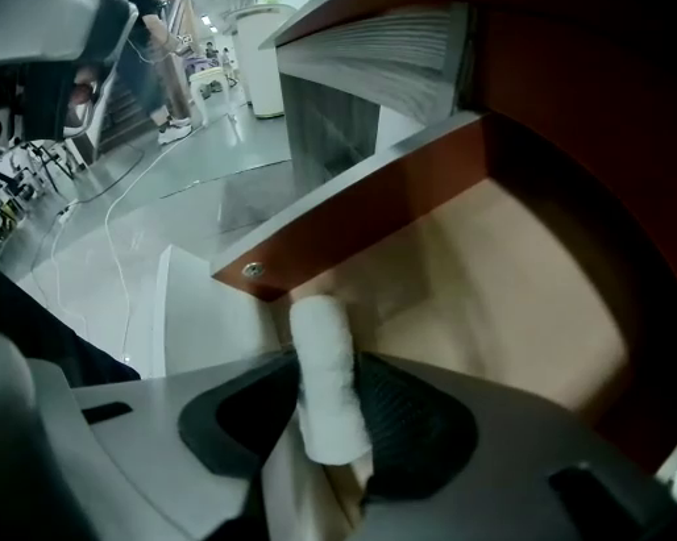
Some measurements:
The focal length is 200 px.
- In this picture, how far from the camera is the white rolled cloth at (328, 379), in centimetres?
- 9.5 centimetres
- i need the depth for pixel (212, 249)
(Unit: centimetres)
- 77.4 centimetres
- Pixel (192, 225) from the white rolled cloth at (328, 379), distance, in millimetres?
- 946 millimetres
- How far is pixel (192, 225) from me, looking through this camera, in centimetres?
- 74.5 centimetres
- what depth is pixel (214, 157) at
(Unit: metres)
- 0.945 metres
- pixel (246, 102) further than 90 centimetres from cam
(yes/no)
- Yes
